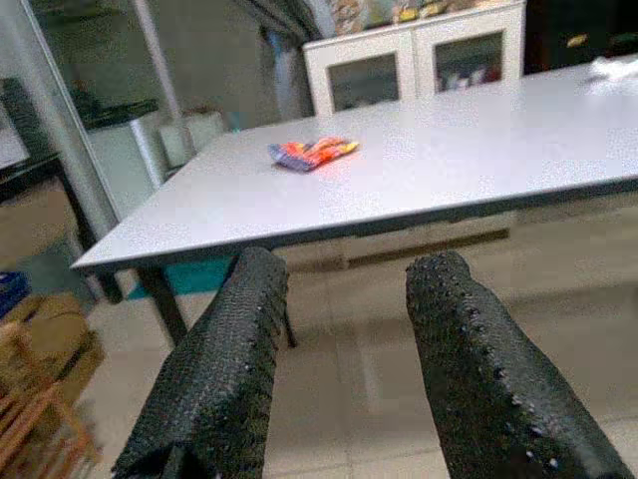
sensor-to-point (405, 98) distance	134.6 cm.
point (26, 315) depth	110.0 cm.
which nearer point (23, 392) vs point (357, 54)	Point (23, 392).
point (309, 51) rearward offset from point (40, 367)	38.6 cm.
